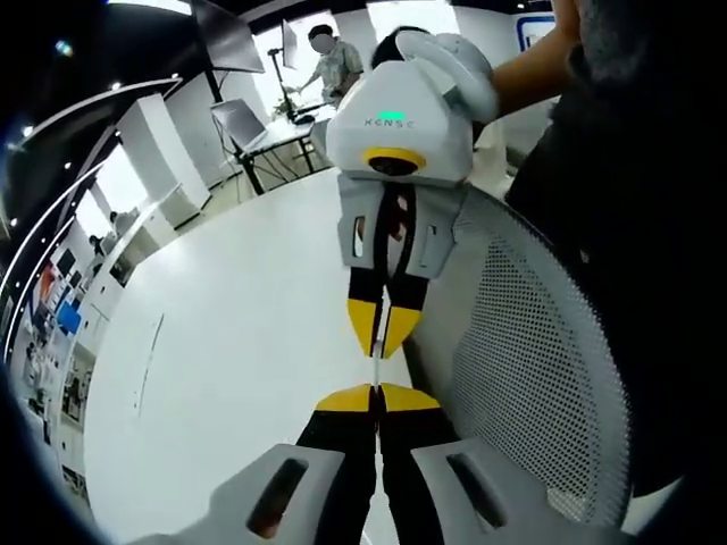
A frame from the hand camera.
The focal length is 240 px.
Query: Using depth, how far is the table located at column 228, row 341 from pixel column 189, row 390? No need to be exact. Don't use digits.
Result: thirteen centimetres
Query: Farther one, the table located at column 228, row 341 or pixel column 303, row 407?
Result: the table located at column 228, row 341
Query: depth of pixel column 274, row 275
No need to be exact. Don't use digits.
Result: forty-three centimetres
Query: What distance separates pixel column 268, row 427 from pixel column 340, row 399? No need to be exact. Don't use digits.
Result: twenty-four centimetres
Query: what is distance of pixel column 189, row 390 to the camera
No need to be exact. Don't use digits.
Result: twenty-nine centimetres
